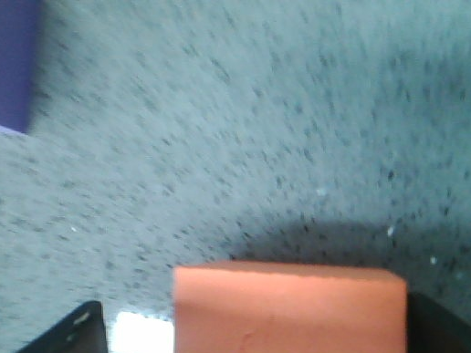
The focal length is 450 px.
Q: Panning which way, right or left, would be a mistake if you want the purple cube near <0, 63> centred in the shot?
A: Right
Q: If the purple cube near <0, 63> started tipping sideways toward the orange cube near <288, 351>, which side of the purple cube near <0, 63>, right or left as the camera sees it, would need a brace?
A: Right
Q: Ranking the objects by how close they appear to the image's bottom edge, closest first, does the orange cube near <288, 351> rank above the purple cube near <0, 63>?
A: Yes
